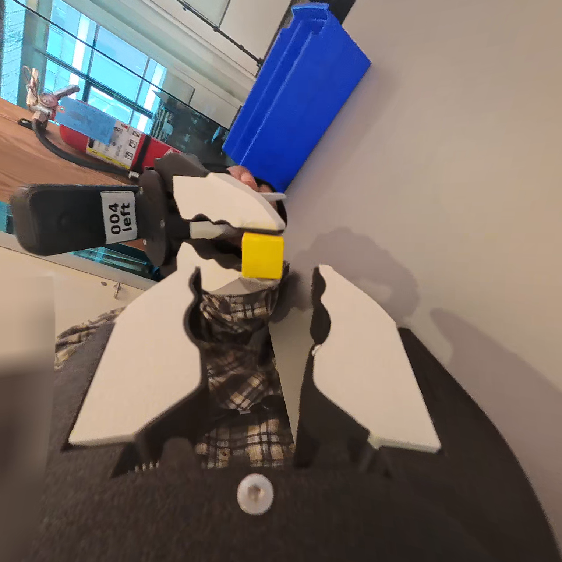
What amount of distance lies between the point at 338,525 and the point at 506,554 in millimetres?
27

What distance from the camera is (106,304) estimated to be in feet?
7.089

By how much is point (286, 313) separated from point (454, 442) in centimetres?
36.8

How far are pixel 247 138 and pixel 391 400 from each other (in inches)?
27.64

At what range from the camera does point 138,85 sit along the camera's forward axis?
13.707 feet

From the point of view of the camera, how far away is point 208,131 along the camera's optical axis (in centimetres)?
331.7

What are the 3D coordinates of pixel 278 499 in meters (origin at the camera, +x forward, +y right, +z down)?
(0.048, -0.001, 0.036)

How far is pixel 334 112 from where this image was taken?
1.623 ft

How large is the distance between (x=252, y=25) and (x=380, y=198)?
4.964 meters

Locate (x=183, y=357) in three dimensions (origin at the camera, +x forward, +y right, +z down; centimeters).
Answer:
(7.7, -2.7, 2.1)

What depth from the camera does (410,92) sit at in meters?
0.371

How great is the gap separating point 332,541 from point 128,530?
1.20 inches

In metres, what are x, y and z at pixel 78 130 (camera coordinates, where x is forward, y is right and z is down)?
(0.633, -0.455, -0.335)

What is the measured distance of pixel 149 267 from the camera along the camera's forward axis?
3369 mm

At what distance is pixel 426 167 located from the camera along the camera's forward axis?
1.029 feet

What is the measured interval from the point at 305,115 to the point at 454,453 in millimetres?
513

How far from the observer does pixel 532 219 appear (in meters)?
0.222

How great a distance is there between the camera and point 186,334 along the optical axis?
3.34 inches

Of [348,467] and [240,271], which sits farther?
[240,271]
